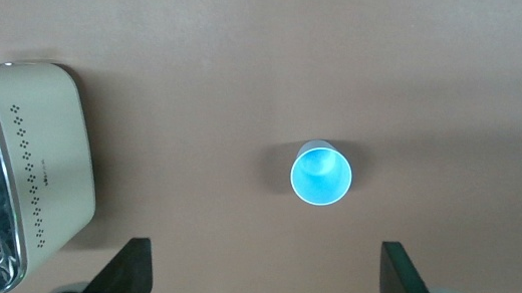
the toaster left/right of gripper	left
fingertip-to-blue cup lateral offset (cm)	right 5
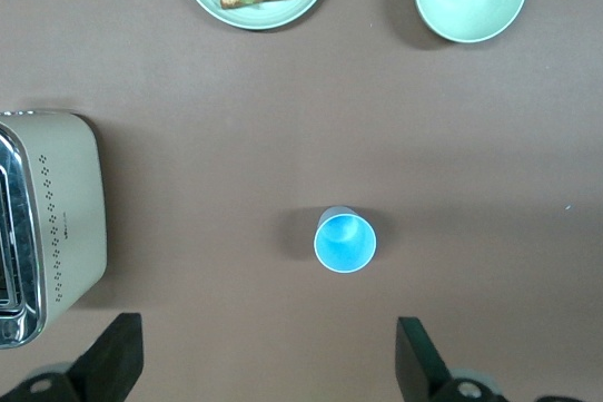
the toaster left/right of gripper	left
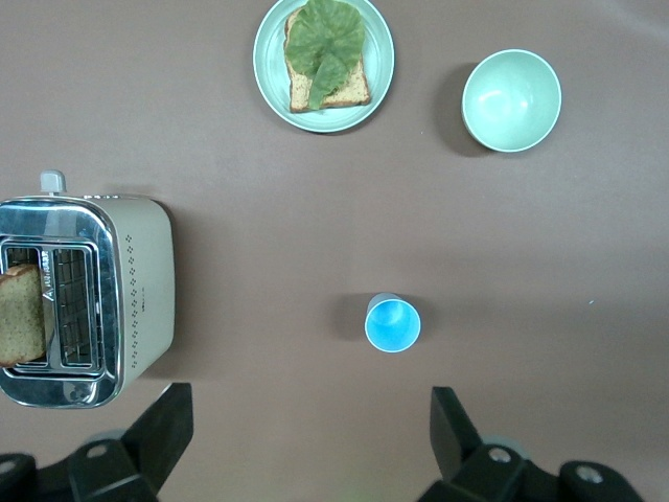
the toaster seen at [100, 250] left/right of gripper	left
